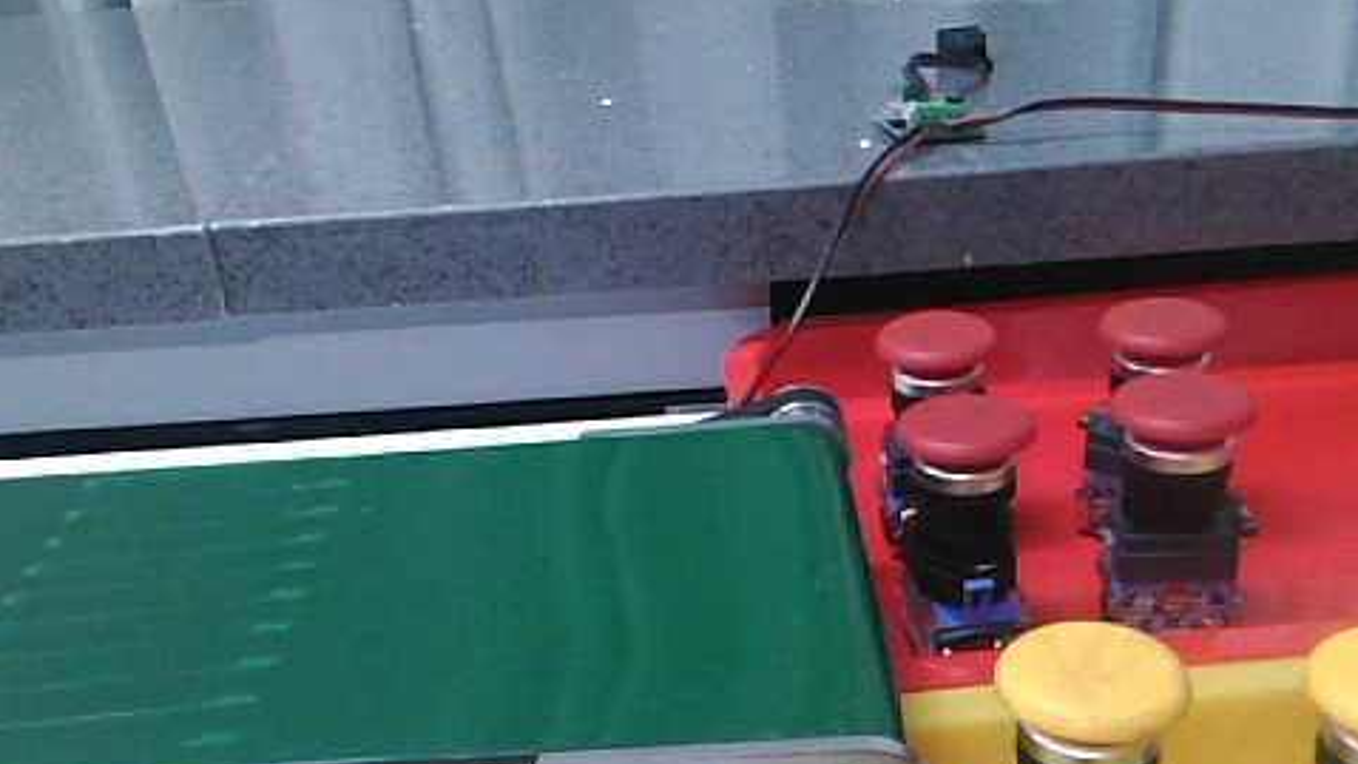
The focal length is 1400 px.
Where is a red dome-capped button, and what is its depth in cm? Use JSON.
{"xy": [961, 435], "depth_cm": 38.4}
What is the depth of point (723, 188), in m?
0.540
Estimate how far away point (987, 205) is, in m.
0.536
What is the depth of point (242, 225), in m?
0.550
